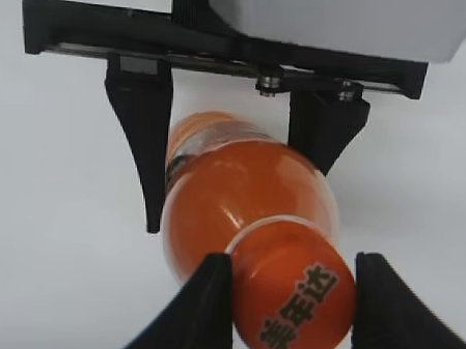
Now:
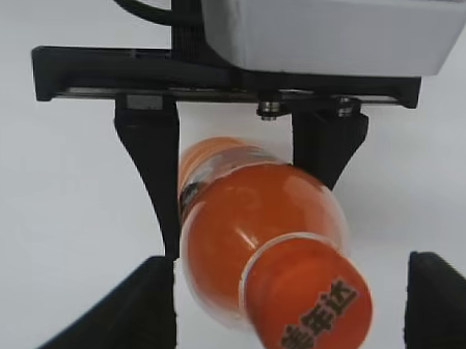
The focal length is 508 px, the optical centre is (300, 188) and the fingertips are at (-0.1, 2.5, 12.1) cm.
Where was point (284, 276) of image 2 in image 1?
[266, 261]
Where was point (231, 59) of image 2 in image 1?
[234, 22]
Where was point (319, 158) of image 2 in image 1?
[315, 141]
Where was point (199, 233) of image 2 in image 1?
[183, 206]
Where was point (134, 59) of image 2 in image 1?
[130, 18]
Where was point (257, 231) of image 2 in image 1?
[244, 210]
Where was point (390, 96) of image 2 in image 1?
[393, 84]
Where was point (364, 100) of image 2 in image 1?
[367, 86]
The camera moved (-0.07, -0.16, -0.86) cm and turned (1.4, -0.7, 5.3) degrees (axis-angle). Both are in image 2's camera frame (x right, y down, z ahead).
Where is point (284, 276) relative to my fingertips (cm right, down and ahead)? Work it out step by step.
Same point in image 1: (266, 261)
Lens distortion: small
With the camera's turn undone = (266, 261) rotated by (-1.4, 0.7, -5.3) degrees = (280, 276)
Disparity in x = 280 - 284 = -4 px, too small to triangulate
Depth by eye ~ 12.4 cm
Right of the camera = (x - centre x) * depth / focal length = (284 - 300) * 12.4 / 508 = -0.4 cm
Down from the camera = (y - centre y) * depth / focal length = (276 - 188) * 12.4 / 508 = 2.1 cm
Offset = (right, down, depth) - fingertips = (-0.4, 2.1, 12.4) - (-0.1, 2.5, 12.1) = (-0.3, -0.4, 0.3) cm
Would closing now pinch that exact spot? yes
